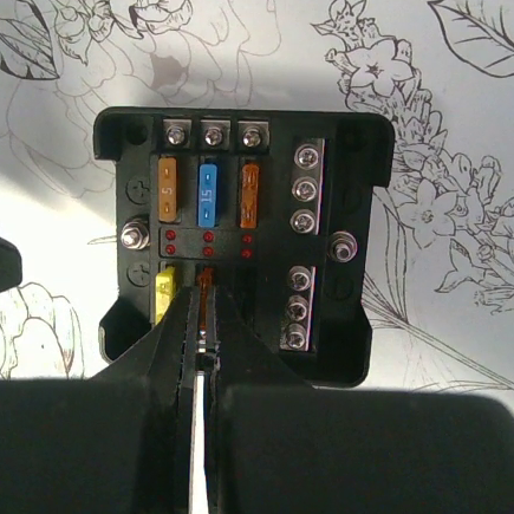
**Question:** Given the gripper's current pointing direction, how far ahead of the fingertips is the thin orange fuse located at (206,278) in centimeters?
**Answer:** 0.7

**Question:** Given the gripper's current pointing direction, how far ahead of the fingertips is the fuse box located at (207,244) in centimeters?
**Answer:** 1.6

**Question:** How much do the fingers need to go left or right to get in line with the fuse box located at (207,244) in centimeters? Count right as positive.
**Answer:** 0.5

